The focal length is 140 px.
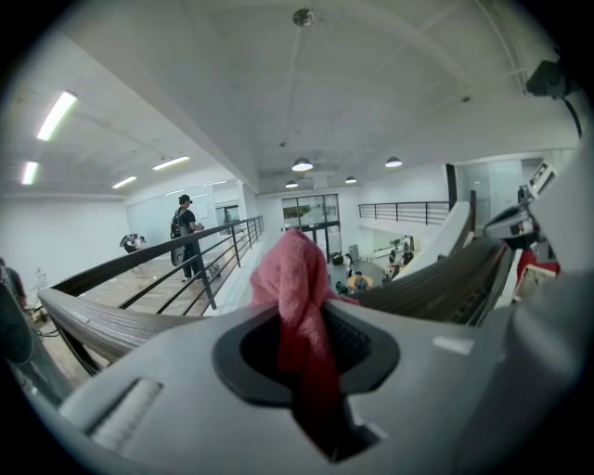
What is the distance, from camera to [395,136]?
3726 mm

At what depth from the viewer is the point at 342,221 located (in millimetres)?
8211

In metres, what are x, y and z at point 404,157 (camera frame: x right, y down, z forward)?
(3.931, -2.736, 4.045)

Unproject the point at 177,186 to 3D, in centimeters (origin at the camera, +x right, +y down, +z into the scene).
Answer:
(-425.6, -159.7, 389.0)

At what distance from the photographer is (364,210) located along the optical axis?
7584mm

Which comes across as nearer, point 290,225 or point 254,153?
point 254,153

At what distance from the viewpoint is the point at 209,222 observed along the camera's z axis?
4.038m

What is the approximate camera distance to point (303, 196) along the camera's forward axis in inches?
295.34

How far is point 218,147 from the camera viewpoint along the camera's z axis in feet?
5.312

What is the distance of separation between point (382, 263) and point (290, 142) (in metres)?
8.080

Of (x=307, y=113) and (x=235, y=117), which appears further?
(x=307, y=113)

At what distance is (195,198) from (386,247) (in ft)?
35.919

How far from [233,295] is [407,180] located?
21.476 feet

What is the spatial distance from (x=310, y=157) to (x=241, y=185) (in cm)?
320.9

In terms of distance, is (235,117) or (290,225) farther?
(290,225)

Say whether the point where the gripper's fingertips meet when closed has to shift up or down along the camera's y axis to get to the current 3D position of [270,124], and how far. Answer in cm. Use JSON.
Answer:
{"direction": "up", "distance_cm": 297.4}

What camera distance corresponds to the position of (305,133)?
3.853 metres

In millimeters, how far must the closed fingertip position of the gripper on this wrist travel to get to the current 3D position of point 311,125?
4647

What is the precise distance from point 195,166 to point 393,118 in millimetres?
6516

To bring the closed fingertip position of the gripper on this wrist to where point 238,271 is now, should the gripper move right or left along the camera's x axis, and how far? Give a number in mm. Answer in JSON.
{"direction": "left", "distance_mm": 1066}

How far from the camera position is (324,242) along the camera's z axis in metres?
8.415

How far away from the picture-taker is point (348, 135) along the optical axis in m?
4.067

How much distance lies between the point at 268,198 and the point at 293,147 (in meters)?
3.229

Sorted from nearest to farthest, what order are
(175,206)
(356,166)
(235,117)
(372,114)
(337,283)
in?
1. (235,117)
2. (372,114)
3. (175,206)
4. (337,283)
5. (356,166)

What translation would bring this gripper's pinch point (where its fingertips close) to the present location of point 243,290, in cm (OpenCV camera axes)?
(-73.0, 74.5, 158.5)

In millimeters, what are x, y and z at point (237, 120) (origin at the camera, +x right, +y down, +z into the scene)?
(-1314, -2403, 2390)

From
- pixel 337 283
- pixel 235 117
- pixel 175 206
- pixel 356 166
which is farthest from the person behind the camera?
pixel 356 166
